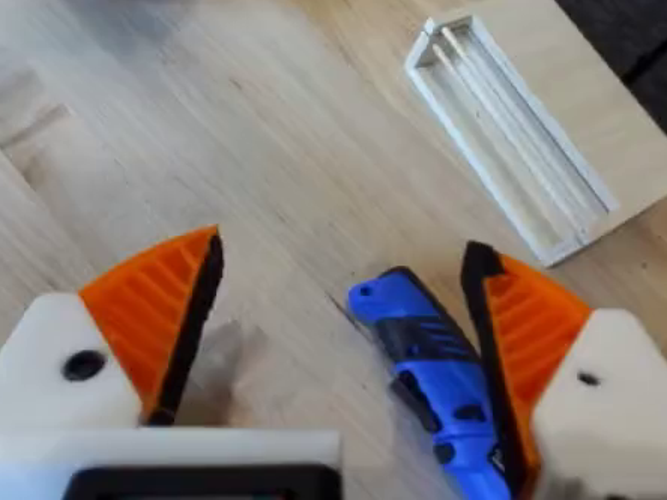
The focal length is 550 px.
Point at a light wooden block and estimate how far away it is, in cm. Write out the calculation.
Position in the image: (573, 156)
Opposite edges: (468, 6), (622, 223)
Apparent size = √((622 - 468)² + (223 - 6)²) = 266 px
True size ≈ 18.0 cm
Distance from the camera = focal length · true size / apparent size = 550 · 18.0 / 266 = 37.2 cm
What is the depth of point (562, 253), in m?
0.356
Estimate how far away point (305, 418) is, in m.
0.306
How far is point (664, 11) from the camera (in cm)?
197.8
